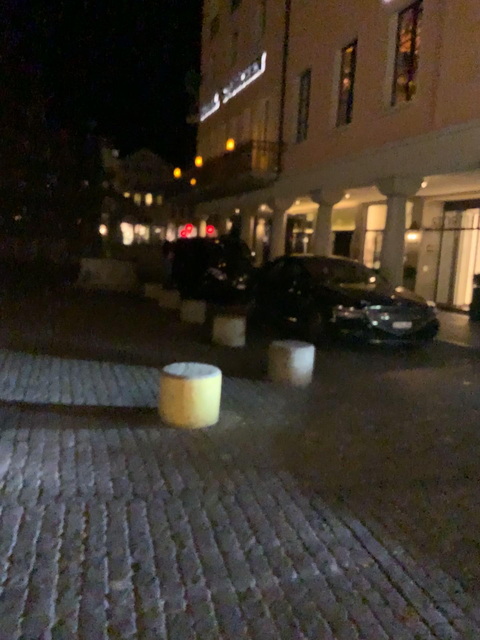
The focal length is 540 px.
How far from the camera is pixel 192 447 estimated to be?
3.88 metres

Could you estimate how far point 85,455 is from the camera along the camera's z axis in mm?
3600

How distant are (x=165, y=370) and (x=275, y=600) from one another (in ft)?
7.82

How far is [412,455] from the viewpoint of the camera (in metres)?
3.98

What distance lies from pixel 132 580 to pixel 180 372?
213 centimetres

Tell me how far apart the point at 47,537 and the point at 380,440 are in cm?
263

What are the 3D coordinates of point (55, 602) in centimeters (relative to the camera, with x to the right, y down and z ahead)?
(-72, 114, 212)

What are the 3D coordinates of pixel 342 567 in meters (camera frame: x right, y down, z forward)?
(0.48, 1.17, 2.48)

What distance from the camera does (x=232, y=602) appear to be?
218 centimetres

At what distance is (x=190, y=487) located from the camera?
3.23 meters

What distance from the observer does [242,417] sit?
4.58 meters

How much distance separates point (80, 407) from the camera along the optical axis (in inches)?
178

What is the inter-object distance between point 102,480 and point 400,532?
1729 millimetres

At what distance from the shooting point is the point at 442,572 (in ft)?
8.19

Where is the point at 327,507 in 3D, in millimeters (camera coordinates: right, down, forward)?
(508, 1117, 3092)

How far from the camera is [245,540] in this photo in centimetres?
267
